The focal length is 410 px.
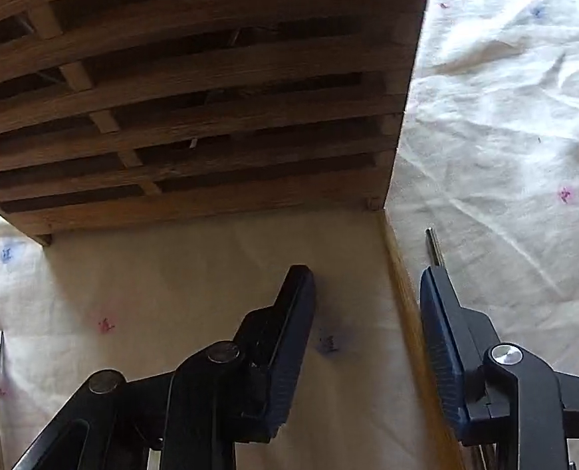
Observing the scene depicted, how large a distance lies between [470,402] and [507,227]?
81 millimetres

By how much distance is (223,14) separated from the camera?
0.213 ft

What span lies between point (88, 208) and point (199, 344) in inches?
2.20

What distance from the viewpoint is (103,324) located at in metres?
0.131

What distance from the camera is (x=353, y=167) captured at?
115 mm

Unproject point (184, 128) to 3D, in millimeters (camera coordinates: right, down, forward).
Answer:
(-25, -24, 93)

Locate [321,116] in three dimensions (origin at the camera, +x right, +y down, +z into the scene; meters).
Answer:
(0.007, -0.028, 0.092)

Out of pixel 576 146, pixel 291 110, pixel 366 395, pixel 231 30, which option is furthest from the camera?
pixel 576 146

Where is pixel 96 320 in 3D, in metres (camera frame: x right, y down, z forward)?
(-0.069, 0.032, 0.132)

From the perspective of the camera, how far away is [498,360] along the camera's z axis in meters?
0.074

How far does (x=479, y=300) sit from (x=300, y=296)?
0.192 ft

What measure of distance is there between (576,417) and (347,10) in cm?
9.1

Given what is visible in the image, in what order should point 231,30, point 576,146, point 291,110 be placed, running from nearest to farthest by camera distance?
point 231,30 → point 291,110 → point 576,146

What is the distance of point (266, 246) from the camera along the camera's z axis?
13.6cm

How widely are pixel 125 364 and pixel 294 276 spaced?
66 mm

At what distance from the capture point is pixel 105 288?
13.7cm

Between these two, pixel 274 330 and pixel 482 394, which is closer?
pixel 482 394

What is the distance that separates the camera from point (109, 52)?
72 mm

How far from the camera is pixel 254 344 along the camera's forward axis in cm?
9.1

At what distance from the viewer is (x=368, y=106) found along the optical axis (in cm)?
9.1

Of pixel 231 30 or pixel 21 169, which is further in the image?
pixel 21 169

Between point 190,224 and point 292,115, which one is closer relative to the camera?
point 292,115

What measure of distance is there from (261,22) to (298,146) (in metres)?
0.040
